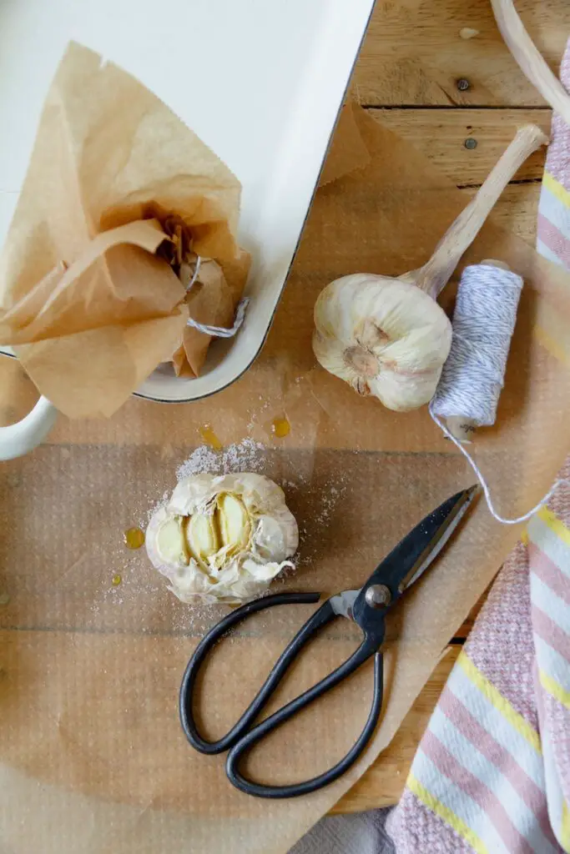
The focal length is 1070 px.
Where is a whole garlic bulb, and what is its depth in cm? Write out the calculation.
Pixel: (405, 307)
Opposite edges: (349, 381), (538, 128)
Apparent size = √((538 - 349)² + (381 - 128)²) = 316 px
Real size ≈ 13.4 cm
Distance from the camera = focal length · real size / apparent size = 1070 · 13.4 / 316 = 45.4 cm
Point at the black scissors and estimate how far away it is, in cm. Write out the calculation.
Pixel: (333, 606)
Opposite edges: (225, 771), (476, 486)
Apparent size = √((476 - 225)² + (771 - 486)²) = 380 px
Real size ≈ 16.6 cm
Distance from the camera = focal length · real size / apparent size = 1070 · 16.6 / 380 = 46.7 cm
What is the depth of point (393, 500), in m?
0.48
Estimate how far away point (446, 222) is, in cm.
49.0
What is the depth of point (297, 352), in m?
0.49
